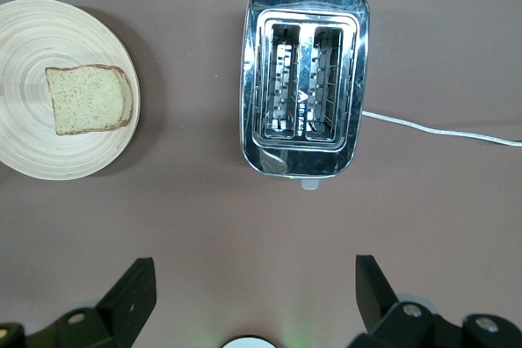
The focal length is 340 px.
Is it a move to the right to line the TCP up with the toaster? Answer: Yes.
